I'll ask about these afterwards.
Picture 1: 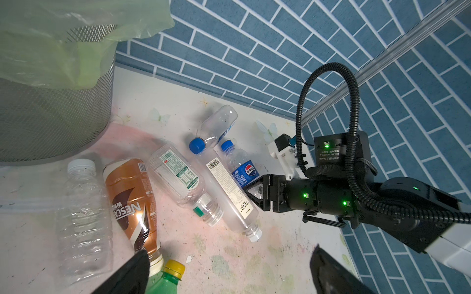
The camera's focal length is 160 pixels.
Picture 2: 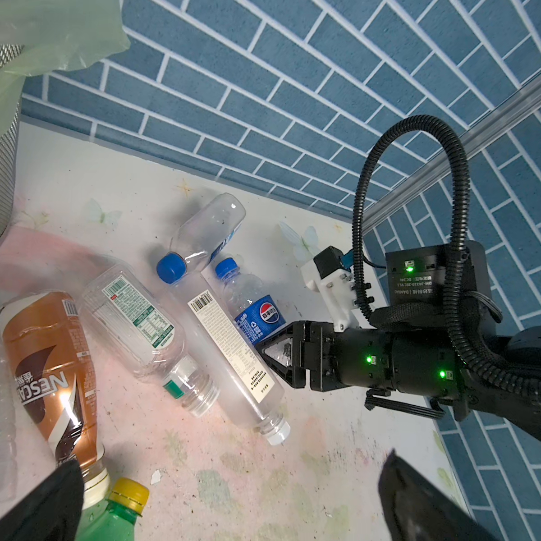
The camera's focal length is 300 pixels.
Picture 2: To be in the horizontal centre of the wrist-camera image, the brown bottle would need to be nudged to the right.
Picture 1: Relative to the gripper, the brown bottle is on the left.
